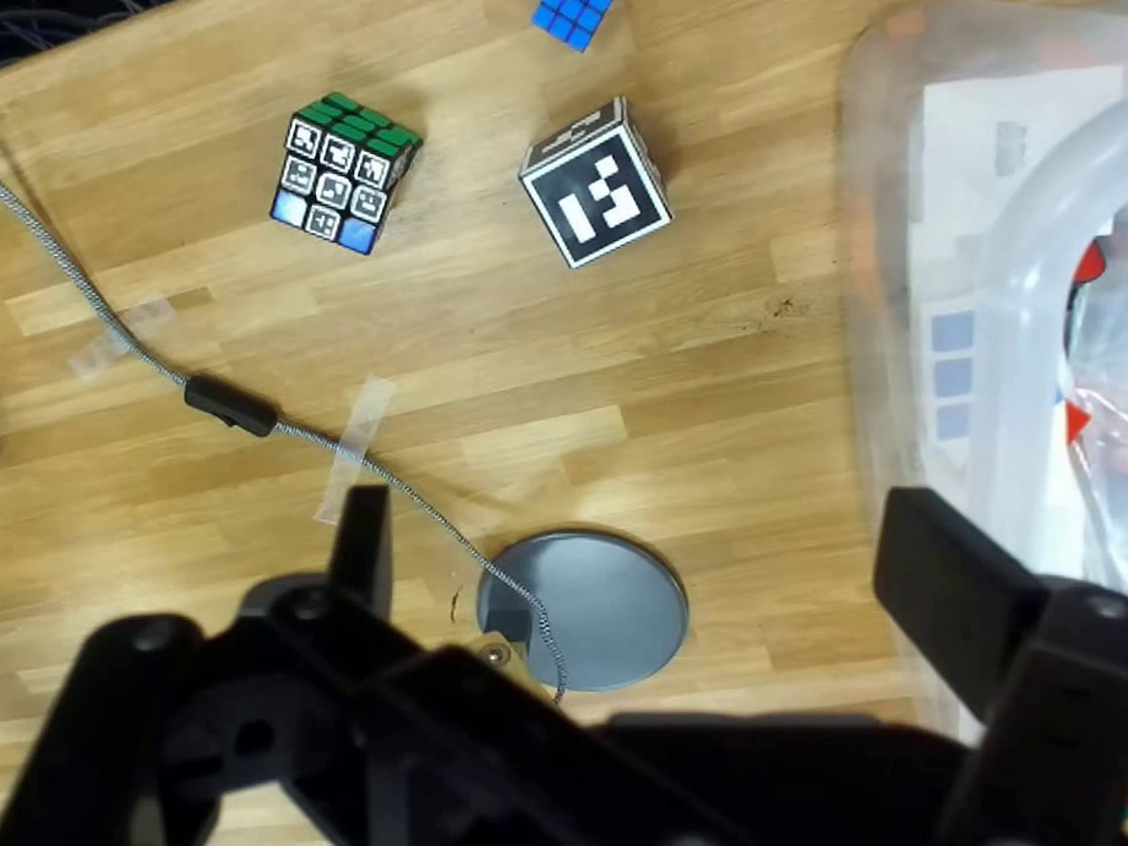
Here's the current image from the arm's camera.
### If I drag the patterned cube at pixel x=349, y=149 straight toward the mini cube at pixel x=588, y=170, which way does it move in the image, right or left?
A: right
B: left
A

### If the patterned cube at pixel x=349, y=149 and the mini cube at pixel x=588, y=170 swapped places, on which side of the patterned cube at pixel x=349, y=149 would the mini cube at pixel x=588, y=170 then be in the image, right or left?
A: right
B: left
B

